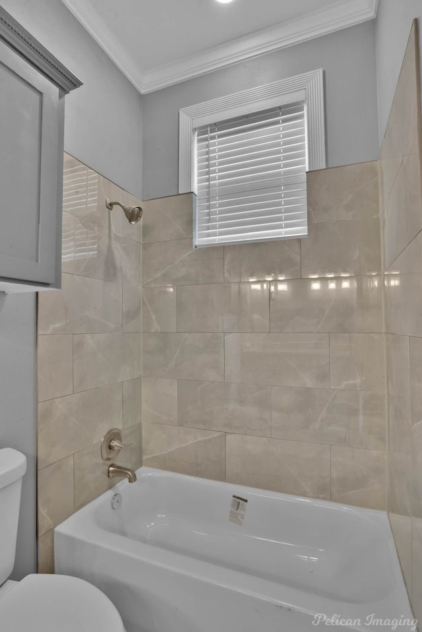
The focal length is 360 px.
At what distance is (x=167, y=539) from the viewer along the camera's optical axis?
190 centimetres

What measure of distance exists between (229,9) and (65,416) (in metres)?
2.15

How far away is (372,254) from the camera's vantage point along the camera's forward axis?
175 cm

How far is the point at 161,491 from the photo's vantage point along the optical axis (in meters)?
2.06

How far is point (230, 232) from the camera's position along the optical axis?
82.3 inches

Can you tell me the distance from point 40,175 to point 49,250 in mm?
240

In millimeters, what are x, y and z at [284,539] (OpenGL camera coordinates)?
(370, -1126, -1797)

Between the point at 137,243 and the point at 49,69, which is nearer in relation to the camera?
the point at 49,69

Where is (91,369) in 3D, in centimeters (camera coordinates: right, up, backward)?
(-60, -27, -180)

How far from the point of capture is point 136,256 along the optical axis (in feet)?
7.20

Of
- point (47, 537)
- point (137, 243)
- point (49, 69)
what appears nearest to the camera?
point (49, 69)

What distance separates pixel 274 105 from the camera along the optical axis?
197 cm

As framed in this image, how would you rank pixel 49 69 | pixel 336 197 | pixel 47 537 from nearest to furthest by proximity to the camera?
pixel 49 69, pixel 47 537, pixel 336 197

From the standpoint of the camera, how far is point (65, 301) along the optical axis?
64.9 inches

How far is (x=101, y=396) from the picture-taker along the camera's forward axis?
187 cm

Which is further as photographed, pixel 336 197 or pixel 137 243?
pixel 137 243

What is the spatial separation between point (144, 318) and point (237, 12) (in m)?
1.71

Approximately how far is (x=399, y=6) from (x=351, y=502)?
2.07 meters

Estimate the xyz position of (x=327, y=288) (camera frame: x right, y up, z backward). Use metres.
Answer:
(0.60, 0.14, -1.83)

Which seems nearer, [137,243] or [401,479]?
[401,479]

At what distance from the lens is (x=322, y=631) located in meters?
1.05

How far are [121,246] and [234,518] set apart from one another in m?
1.61

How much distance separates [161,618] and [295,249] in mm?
1677
